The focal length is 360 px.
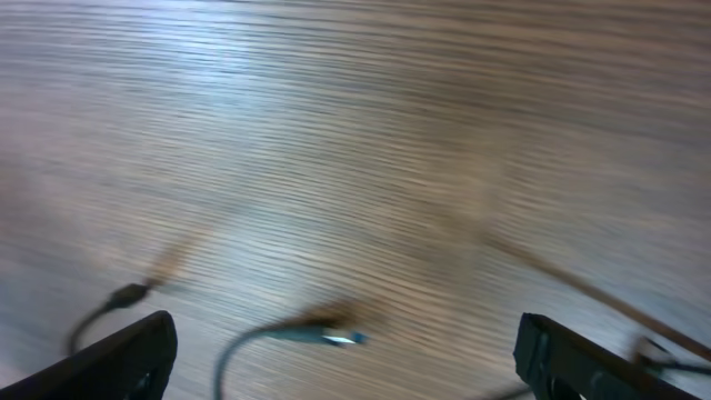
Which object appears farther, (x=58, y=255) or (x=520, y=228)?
(x=58, y=255)

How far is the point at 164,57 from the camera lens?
15.2cm

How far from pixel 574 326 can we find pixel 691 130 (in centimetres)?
7.8

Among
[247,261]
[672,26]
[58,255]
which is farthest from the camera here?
[58,255]

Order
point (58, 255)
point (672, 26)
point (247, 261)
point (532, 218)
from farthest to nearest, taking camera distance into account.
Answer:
point (58, 255) → point (247, 261) → point (532, 218) → point (672, 26)

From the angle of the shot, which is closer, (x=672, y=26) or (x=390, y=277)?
(x=672, y=26)

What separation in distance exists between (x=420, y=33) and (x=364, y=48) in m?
0.020

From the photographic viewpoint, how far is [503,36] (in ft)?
0.374

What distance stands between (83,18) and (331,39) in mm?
116

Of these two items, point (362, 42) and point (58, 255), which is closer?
point (362, 42)

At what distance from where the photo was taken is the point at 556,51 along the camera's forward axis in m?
0.111

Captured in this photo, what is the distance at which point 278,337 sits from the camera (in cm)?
18.6

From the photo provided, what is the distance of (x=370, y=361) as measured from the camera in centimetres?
17.4

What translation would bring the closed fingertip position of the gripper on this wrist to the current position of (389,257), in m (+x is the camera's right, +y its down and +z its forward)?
(0.016, -0.010, 0.057)

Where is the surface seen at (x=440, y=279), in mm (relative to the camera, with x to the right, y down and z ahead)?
(36, 33, 149)

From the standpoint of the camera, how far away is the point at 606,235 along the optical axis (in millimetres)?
125

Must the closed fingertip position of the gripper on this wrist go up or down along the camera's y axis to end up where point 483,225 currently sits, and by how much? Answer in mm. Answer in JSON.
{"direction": "up", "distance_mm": 25}

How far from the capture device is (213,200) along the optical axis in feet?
0.555

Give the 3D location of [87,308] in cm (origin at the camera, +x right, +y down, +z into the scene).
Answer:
(-16.8, 7.0, 22.7)

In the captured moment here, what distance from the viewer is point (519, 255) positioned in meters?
0.136

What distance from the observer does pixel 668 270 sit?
0.402 feet

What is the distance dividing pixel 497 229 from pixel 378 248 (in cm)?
4.8

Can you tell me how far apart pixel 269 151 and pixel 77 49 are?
0.341ft

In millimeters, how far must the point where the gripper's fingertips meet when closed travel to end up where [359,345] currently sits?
85

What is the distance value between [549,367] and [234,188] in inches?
5.30

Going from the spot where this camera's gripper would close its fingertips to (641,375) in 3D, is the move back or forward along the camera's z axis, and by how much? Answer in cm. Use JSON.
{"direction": "back", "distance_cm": 3.2}

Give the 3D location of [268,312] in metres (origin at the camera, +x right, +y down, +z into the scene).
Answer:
(-0.042, 0.058, 0.182)
